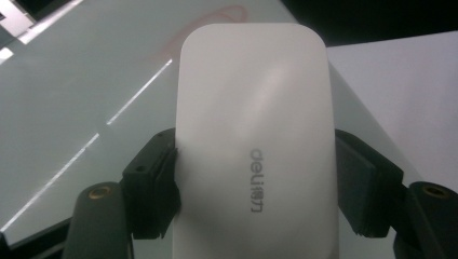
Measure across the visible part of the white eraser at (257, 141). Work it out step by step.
Actual size ≈ 6.1 cm
Edge pixels: (176, 141), (334, 141)
Size in pixels = 334 - 176 = 158 px
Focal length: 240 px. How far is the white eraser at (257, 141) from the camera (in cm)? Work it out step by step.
Depth = focal length · actual size / size in pixels = 240 · 6.1 / 158 = 9.3 cm
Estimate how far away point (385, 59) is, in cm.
39.2
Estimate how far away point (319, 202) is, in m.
0.086
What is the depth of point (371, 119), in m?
0.328
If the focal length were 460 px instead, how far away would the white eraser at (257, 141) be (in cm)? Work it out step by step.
Depth = focal length · actual size / size in pixels = 460 · 6.1 / 158 = 17.8 cm
